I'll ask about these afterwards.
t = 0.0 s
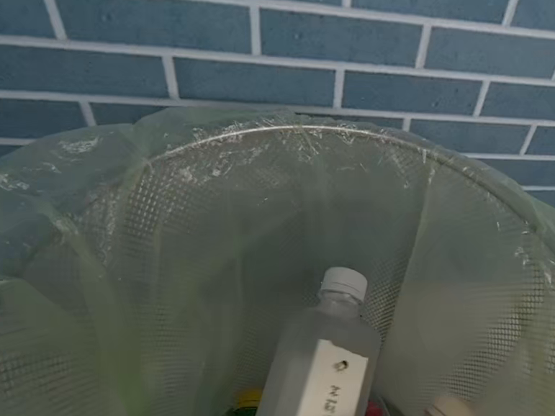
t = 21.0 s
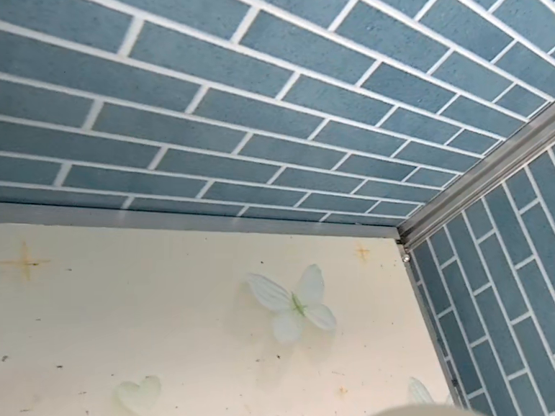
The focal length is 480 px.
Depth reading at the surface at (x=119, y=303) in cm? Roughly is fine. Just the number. 49
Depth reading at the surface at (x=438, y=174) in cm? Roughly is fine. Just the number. 67
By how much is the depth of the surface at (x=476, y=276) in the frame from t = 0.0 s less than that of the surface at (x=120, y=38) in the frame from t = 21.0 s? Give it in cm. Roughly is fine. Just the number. 10
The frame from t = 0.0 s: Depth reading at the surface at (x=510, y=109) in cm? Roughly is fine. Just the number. 41
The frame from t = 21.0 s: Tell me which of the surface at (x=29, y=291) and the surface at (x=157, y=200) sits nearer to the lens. surface at (x=29, y=291)
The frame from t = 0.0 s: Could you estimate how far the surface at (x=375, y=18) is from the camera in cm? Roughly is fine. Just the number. 36
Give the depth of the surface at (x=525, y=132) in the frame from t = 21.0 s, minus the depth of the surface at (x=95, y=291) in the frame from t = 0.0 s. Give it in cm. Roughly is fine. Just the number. 34
